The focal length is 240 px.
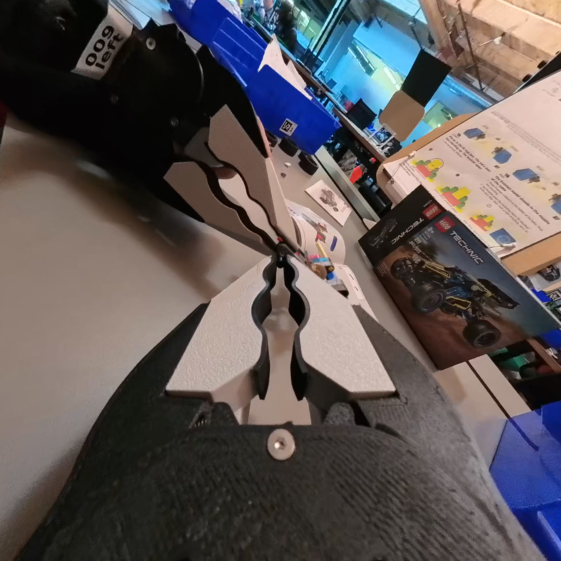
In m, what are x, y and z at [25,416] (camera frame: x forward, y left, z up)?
(0.097, 0.105, -0.056)

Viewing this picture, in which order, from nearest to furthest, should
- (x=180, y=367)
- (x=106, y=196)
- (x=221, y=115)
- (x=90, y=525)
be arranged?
1. (x=90, y=525)
2. (x=180, y=367)
3. (x=221, y=115)
4. (x=106, y=196)

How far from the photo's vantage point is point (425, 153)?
507mm

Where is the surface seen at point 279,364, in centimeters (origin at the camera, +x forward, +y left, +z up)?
(18.7, 0.1, -6.7)

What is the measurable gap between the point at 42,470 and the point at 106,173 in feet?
0.661

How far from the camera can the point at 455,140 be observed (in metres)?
0.490

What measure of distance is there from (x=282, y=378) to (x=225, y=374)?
4.91 inches

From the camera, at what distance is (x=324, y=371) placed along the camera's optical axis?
69 millimetres

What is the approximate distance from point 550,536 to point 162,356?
1.004 feet

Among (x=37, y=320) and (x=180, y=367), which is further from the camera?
(x=37, y=320)

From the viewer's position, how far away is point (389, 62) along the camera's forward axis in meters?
4.920

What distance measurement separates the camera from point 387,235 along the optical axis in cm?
42.0

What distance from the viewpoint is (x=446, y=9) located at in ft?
14.870

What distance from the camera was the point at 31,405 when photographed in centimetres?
10.0

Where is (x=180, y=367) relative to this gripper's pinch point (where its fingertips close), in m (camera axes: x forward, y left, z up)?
(-0.083, 0.030, -0.040)

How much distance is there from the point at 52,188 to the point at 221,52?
1.864ft

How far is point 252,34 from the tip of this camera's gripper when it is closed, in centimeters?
86.6

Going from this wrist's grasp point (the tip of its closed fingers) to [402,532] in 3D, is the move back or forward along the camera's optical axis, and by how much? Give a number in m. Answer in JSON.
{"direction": "back", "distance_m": 0.114}

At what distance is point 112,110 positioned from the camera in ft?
0.505

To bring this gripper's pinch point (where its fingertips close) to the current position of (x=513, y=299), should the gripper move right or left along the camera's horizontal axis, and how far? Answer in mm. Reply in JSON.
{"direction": "right", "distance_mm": 289}

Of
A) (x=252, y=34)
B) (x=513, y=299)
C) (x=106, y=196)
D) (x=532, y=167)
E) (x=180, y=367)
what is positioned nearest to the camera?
(x=180, y=367)

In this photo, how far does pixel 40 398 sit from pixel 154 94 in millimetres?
176

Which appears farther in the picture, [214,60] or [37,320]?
[214,60]

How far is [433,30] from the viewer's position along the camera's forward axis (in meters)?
4.727

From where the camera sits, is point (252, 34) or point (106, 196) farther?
point (252, 34)

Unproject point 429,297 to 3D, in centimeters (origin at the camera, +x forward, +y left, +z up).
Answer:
(35.8, -22.8, -2.5)

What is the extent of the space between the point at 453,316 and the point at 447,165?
334 mm
